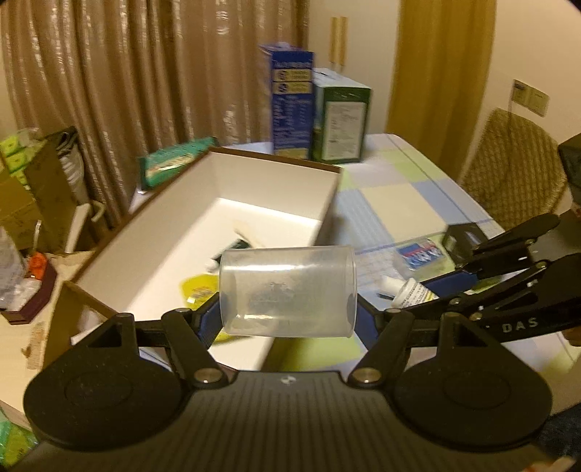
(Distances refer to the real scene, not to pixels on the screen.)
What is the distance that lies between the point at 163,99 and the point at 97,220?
79.7 cm

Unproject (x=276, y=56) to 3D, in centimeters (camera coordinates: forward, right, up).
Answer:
(46.8, -2.5, 35.6)

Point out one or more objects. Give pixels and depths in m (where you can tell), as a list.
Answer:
- checked tablecloth (384, 195): 0.583 m
- black box (463, 235): 0.427 m
- wicker chair (516, 171): 0.755 m
- blue packet (417, 252): 0.417 m
- brown box (276, 188): 0.493 m
- clear plastic cup (287, 291)

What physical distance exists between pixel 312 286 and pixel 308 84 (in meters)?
0.529

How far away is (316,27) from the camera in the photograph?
42.79 inches

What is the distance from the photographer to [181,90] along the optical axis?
124.8 cm

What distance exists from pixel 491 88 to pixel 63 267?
1.881 metres

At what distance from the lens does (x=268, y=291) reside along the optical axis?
4.82 inches

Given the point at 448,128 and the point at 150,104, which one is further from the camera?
the point at 150,104

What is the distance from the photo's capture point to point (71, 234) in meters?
0.927

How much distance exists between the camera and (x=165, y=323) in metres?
0.084

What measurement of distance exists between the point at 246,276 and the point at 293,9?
1.579 m

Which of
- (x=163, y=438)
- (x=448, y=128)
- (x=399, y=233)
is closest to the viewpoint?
(x=163, y=438)

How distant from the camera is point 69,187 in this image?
3.295 feet

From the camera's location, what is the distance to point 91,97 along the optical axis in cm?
102.2

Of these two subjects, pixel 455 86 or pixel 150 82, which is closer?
pixel 455 86

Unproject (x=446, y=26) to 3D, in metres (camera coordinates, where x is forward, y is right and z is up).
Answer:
(0.605, 0.547, 0.709)

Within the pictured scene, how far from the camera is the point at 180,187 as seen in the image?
431 mm
